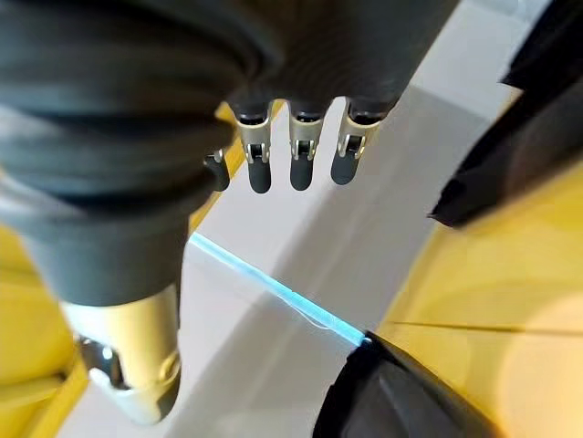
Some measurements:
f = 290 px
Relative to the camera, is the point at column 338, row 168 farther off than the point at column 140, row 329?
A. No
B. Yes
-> B
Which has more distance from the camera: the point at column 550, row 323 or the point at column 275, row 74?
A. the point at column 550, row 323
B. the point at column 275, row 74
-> A
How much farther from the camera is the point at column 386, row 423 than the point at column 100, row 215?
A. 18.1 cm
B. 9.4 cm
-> B
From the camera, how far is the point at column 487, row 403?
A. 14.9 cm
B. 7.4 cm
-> A
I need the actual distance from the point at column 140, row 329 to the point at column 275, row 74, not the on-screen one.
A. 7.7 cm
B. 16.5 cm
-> A
